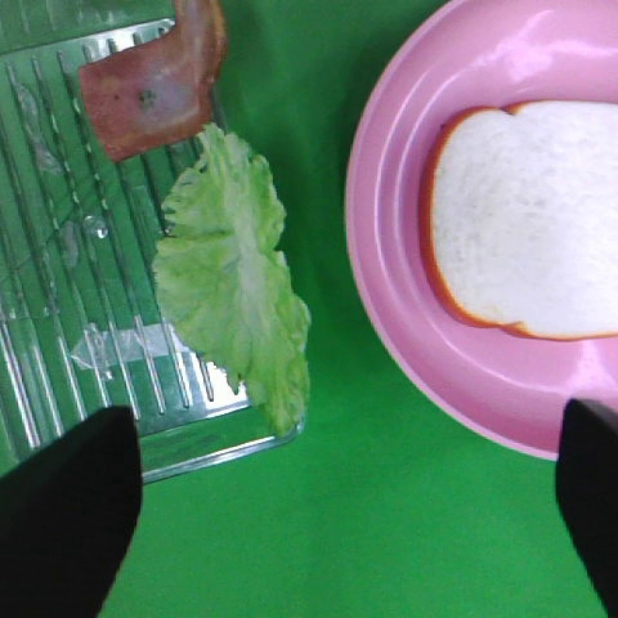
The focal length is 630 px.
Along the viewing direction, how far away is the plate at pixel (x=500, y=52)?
Roughly 27.9 centimetres.
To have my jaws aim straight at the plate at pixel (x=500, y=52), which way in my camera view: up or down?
Up.
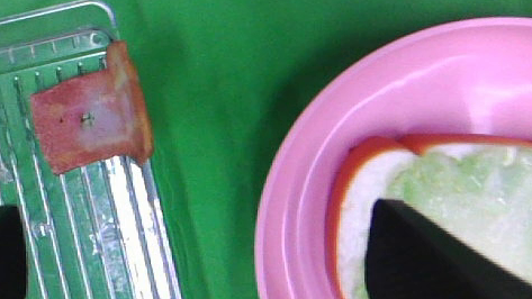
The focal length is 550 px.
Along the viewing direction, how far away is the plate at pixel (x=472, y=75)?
Roughly 25.7 centimetres.
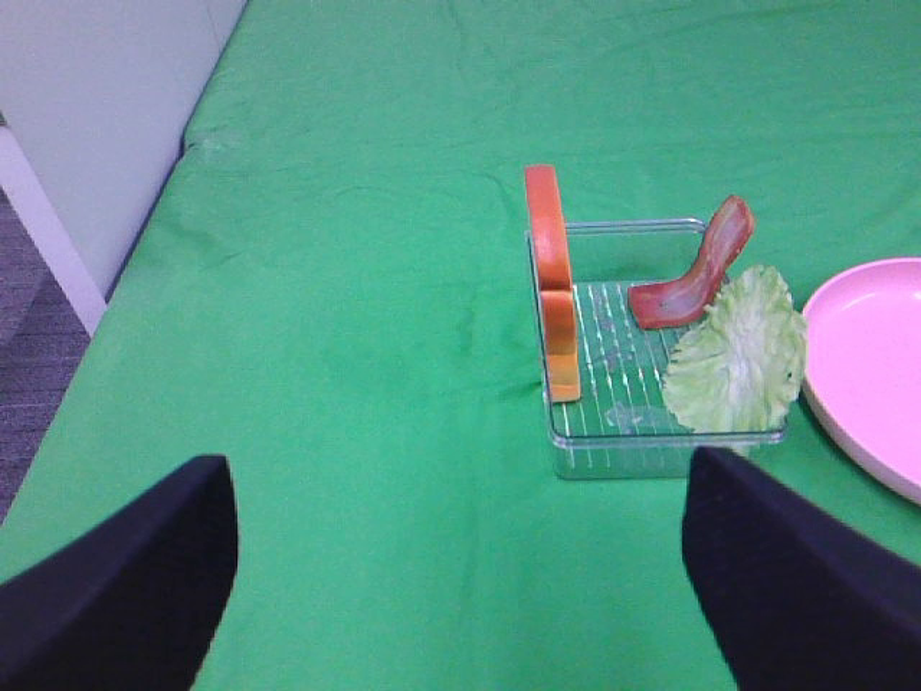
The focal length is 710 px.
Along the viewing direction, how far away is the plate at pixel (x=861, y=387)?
Roughly 46.9 centimetres.
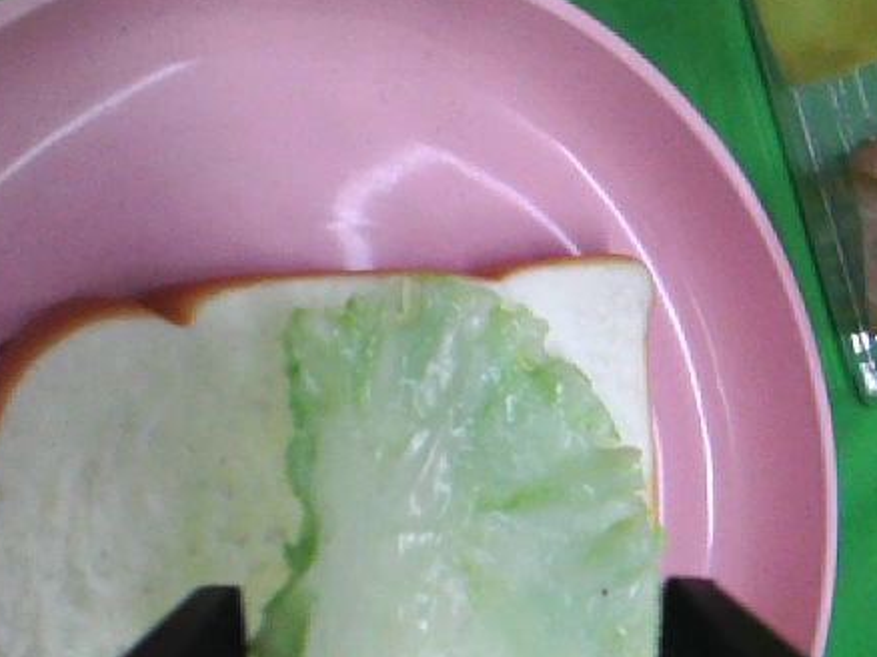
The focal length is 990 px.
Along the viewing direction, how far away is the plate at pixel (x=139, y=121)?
Roughly 16.8 centimetres.
